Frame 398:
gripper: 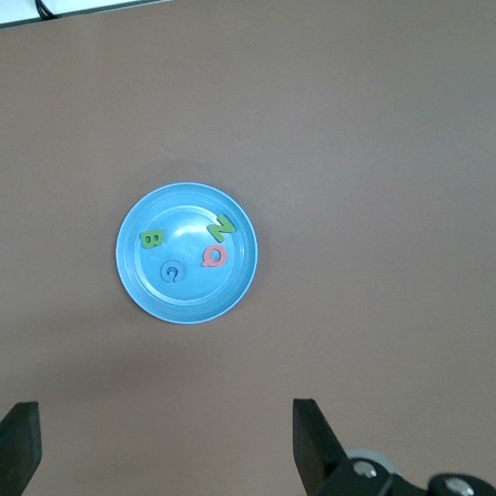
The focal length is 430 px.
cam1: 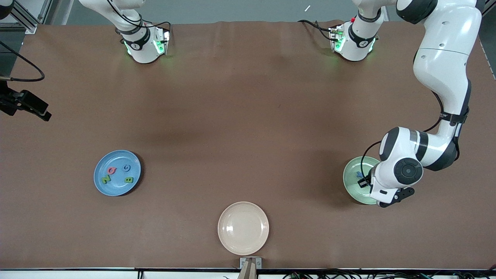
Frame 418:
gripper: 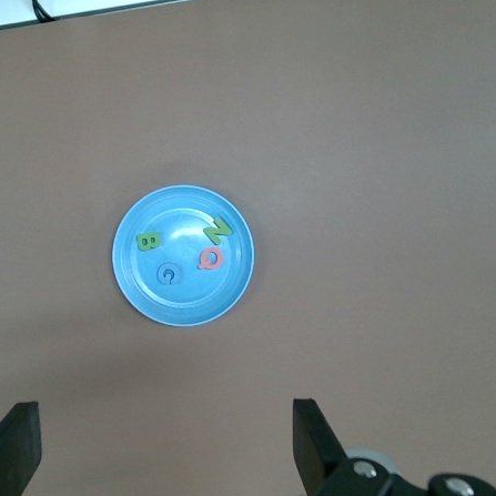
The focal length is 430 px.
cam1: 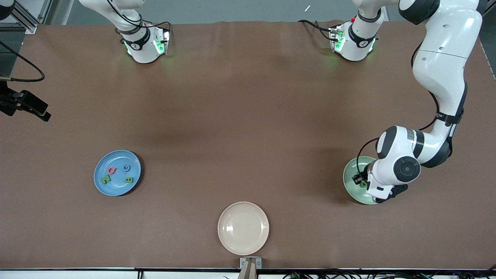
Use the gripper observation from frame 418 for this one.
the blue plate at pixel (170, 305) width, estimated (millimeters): 199
